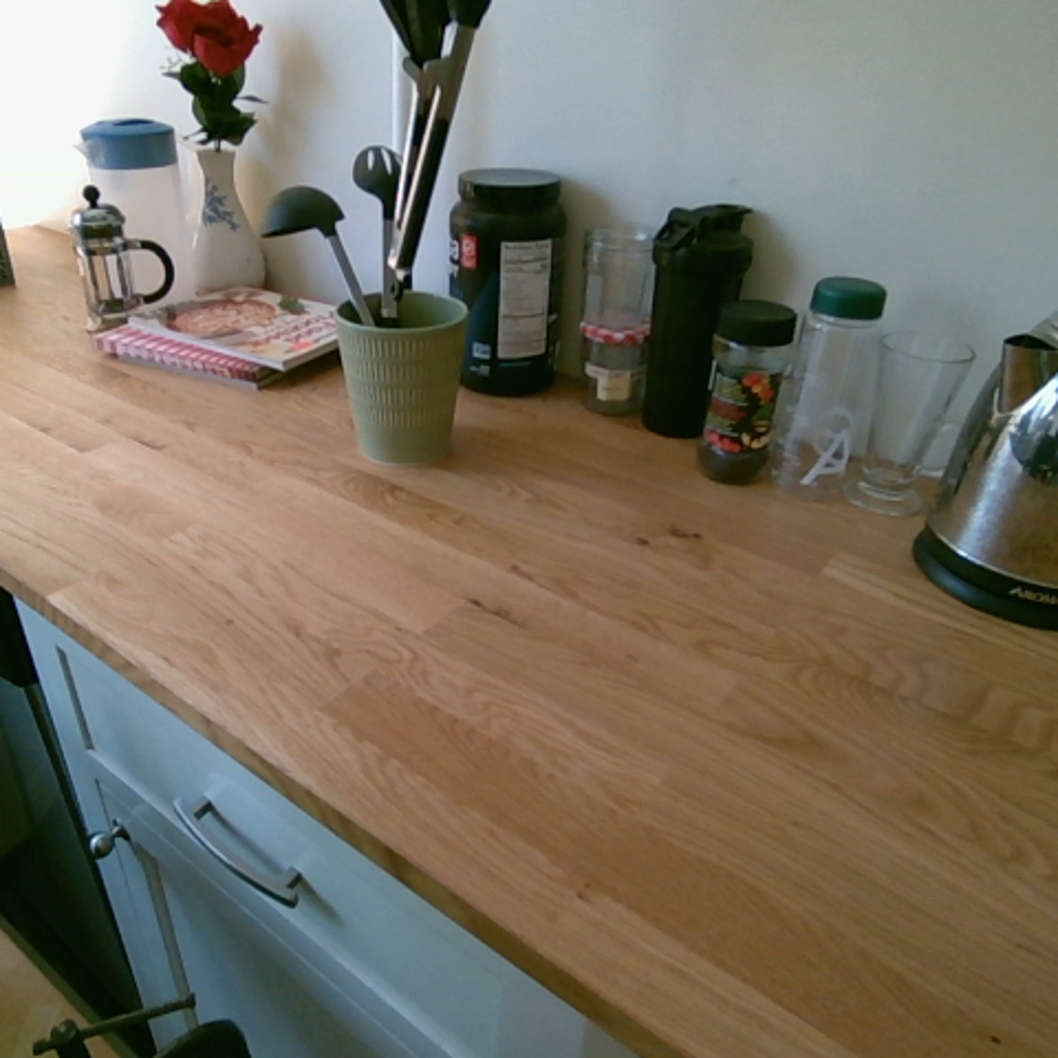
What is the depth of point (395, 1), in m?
0.692
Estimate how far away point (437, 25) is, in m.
0.709
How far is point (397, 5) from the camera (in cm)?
69.4
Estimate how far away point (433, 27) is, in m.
0.706
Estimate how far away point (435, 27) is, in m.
0.708
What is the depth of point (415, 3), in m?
0.679
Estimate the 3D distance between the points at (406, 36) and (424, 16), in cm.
2.6
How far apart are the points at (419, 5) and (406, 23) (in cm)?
2.2
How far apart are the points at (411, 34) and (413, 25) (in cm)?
1.0
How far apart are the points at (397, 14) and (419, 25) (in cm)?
2.3
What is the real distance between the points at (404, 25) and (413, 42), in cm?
1.5
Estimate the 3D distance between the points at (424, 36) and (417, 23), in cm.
1.2
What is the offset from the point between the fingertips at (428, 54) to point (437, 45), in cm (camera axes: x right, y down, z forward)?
0.7, -0.3, -0.9
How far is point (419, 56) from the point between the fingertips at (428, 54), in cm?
1.2
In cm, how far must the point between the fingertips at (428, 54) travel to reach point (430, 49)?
1.2
